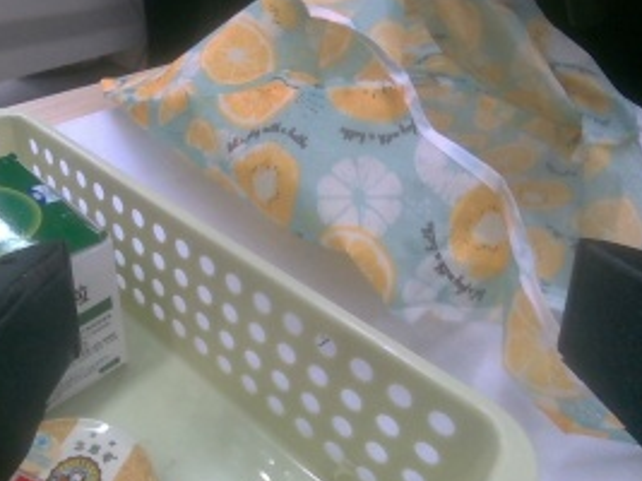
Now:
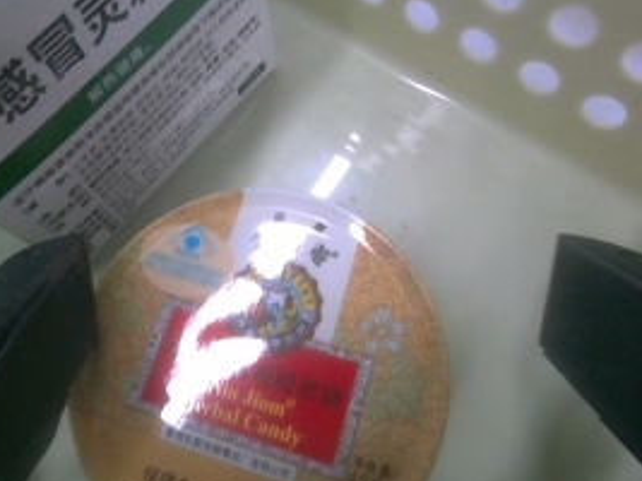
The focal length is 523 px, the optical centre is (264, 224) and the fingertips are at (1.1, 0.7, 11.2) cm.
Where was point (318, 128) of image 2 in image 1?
[141, 399]
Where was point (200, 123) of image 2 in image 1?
[71, 385]
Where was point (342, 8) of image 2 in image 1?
[169, 336]
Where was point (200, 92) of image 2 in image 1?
[74, 367]
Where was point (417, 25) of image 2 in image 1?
[200, 350]
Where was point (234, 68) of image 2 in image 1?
[98, 357]
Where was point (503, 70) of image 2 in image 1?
[236, 379]
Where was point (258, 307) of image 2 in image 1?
[65, 480]
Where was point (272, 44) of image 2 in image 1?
[125, 349]
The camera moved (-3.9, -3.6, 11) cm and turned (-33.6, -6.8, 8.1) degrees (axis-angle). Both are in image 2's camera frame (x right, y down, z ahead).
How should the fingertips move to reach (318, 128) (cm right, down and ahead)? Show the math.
Match in image 1: (141, 399)
Lens distortion: small
Without the rotation = (141, 399) rotated by (33.6, 6.8, -8.1) degrees = (212, 94)
Parallax in x = 212 - 318 = -106 px
Pixels from centre = 212 - 264 = -52 px
Depth = (focal length * move right - pixels from centre * move ahead) / parallax = (523 * (-3.9) - (-52) * 11) / (-106) = (-2039.7 - (-572)) / (-106) = -1467.7 / (-106) = 13.8 cm
Right of the camera = (x - centre x) * depth / focal length = (318 - 264) * 13.8 / 523 = 1.4 cm
Down from the camera = (y - centre y) * depth / focal length = (128 - 224) * 13.8 / 523 = -2.5 cm
From the fingertips = (right, down, depth) - fingertips = (1.4, -2.5, 13.8) - (1.1, 0.7, 11.2) = (0.3, -3.2, 2.6) cm
If I closed now, would that point be between the fingertips? no
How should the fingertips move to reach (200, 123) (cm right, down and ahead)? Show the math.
Match in image 1: (71, 385)
Lens distortion: small
Without the rotation = (71, 385) rotated by (33.6, 6.8, -8.1) degrees = (144, 90)
Parallax in x = 144 - 200 = -56 px
Pixels from centre = 144 - 264 = -120 px
Depth = (focal length * move right - pixels from centre * move ahead) / parallax = (523 * (-3.9) - (-120) * 11) / (-56) = (-2039.7 - (-1320)) / (-56) = -719.7 / (-56) = 12.9 cm
Right of the camera = (x - centre x) * depth / focal length = (200 - 264) * 12.9 / 523 = -1.6 cm
Down from the camera = (y - centre y) * depth / focal length = (123 - 224) * 12.9 / 523 = -2.5 cm
From the fingertips = (right, down, depth) - fingertips = (-1.6, -2.5, 12.9) - (1.1, 0.7, 11.2) = (-2.7, -3.2, 1.7) cm
If I closed now, would that point be between the fingertips? no
